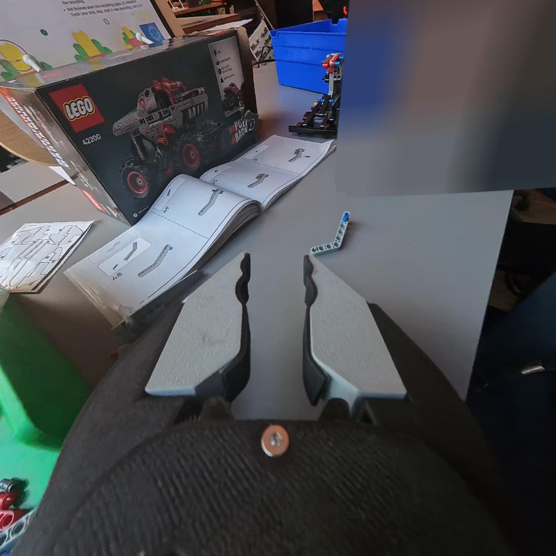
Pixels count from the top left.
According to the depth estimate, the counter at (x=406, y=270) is 217mm from the camera.
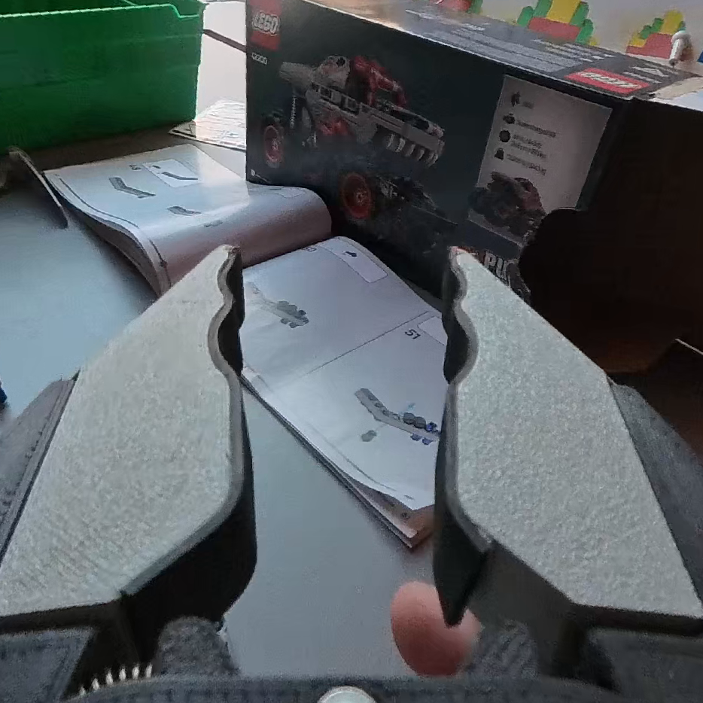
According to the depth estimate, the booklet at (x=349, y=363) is 315mm from the camera.
